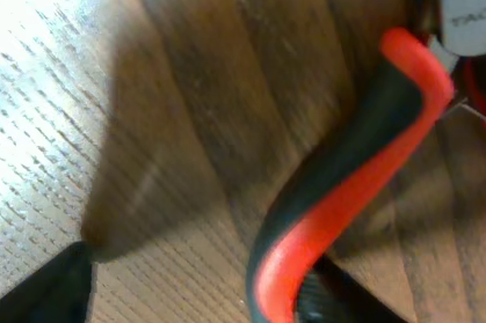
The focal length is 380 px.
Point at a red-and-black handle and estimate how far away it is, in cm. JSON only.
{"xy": [343, 176], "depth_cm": 7.2}
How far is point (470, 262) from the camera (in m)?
0.097
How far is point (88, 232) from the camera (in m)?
0.094
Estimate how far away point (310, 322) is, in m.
0.083
